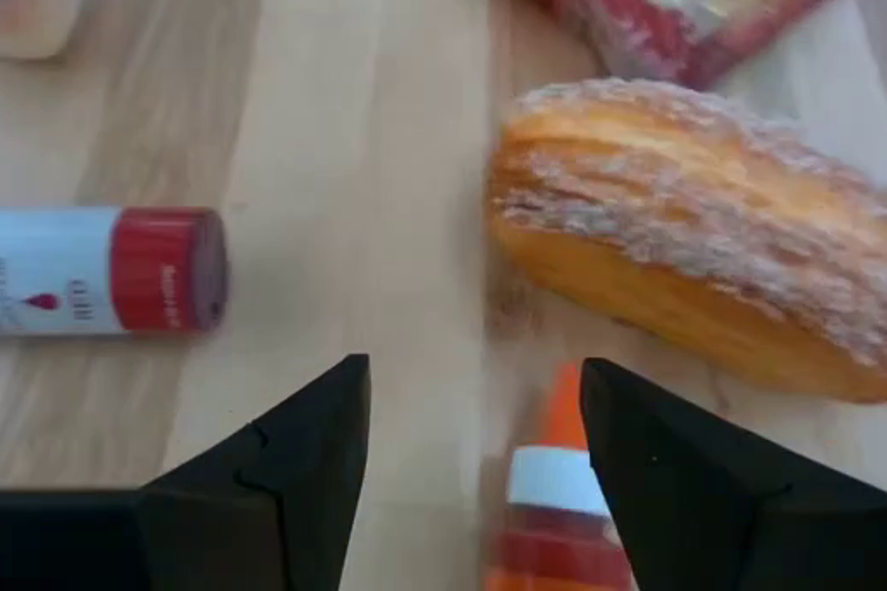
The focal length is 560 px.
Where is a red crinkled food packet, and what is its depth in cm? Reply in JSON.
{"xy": [700, 14], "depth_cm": 22.2}
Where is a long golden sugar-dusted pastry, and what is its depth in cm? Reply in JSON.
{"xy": [719, 231], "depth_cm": 13.5}
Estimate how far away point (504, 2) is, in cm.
23.7
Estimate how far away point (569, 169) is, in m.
0.147
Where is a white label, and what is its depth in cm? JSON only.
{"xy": [47, 268], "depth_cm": 13.6}
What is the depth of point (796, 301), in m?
0.133
